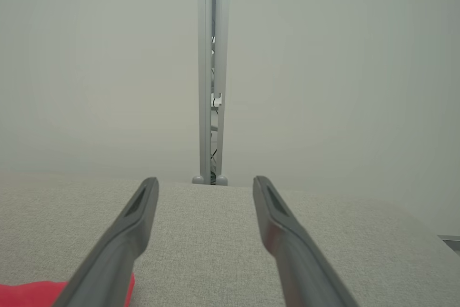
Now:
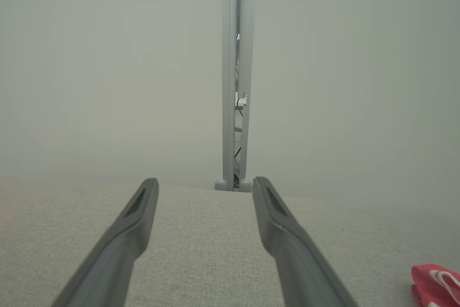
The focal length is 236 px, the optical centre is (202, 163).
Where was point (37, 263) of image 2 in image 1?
[17, 247]
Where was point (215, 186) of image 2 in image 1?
[193, 181]
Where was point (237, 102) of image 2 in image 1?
[213, 103]
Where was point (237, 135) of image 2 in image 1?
[214, 134]
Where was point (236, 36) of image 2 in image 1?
[212, 39]
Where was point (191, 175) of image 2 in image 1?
[169, 172]
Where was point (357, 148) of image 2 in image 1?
[322, 146]
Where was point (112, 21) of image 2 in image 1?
[91, 20]
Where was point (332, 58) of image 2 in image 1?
[299, 63]
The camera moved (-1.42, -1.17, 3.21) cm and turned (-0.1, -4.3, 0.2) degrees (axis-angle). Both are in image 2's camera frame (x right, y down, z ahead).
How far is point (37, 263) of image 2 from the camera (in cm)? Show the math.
In image 1: (17, 247)
Lens distortion: small
Corrected for the turn = (17, 247) rotated by (0.1, 4.3, -0.2) degrees = (44, 243)
Parallax in y = 243 - 263 = -20 px
Pixels from centre = 243 - 163 = 80 px
Depth = (focal length * move down - pixels from centre * move ahead) / parallax = (236 * (-1.17) - 80 * 3.21) / (-20) = (-276.12 - 256.8) / (-20) = -532.92 / (-20) = 26.6 cm
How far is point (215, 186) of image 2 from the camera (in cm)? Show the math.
In image 1: (193, 181)
Lens distortion: small
Corrected for the turn = (193, 181) rotated by (0.1, 4.3, -0.2) degrees = (211, 181)
Parallax in y = 181 - 186 = -5 px, too small to triangulate
Depth by eye ~ 73.0 cm
